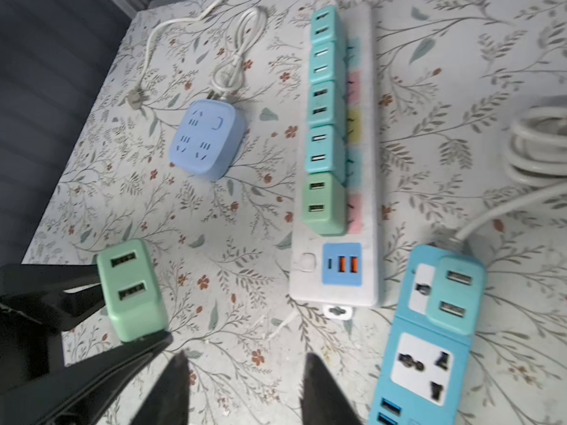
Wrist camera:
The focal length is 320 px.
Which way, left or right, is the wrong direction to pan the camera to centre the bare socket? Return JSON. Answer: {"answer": "left"}
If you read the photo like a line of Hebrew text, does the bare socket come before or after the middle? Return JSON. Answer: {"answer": "before"}
